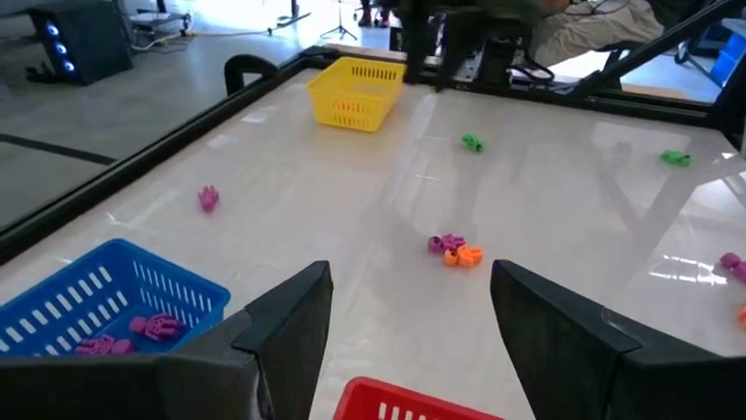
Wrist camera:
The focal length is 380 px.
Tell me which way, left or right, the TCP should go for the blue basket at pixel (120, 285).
Left
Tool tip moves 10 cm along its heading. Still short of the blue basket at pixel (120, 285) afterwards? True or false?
True
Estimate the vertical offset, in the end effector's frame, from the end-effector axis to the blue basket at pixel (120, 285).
Down: 9.4 cm
